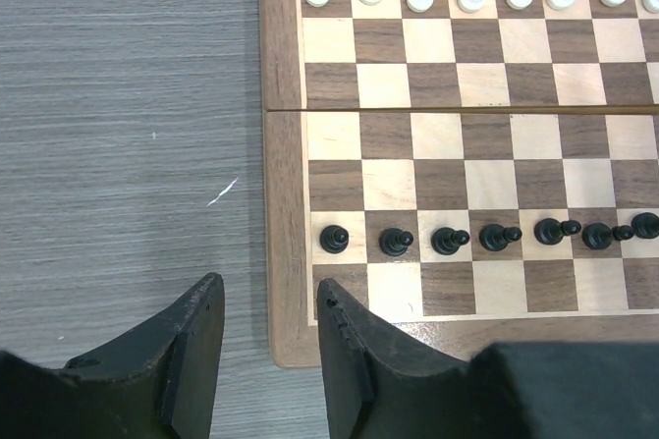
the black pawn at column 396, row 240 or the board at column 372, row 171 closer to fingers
The black pawn.

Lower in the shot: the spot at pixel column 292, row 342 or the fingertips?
The spot at pixel column 292, row 342.

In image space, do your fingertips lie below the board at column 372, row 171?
Yes.

